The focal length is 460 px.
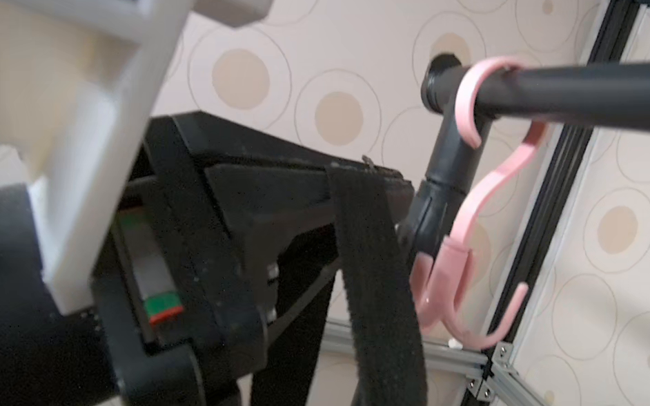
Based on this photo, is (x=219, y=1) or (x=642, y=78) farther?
(x=642, y=78)

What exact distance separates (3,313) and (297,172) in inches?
2.88

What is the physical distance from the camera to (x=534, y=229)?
623 millimetres

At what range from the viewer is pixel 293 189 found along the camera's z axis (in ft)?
0.436

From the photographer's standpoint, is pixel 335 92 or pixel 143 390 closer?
pixel 143 390

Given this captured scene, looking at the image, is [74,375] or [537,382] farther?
[537,382]

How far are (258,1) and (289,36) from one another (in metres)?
0.451

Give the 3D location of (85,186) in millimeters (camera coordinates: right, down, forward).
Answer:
(-42, -2, 93)

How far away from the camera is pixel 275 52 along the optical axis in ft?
1.702

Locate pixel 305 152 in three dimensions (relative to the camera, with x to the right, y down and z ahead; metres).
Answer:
(-0.005, -0.015, 0.150)

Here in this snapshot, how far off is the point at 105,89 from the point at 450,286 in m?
0.146

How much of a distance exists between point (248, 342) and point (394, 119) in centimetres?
48.9

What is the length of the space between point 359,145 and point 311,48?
0.114 metres

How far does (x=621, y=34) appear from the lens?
0.574 metres

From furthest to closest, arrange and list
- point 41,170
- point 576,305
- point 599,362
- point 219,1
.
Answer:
point 576,305, point 599,362, point 41,170, point 219,1

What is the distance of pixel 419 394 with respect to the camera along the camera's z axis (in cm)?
9.3

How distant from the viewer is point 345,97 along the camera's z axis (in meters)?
0.544

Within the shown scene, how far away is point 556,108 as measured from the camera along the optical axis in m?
0.150

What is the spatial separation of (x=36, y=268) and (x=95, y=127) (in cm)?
3.9

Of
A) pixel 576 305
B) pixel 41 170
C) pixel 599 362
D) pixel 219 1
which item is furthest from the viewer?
pixel 576 305

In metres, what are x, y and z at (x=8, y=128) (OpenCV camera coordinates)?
(-0.057, -0.012, 0.099)

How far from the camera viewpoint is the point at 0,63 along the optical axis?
3.61 inches

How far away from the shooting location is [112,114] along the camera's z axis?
0.289 ft
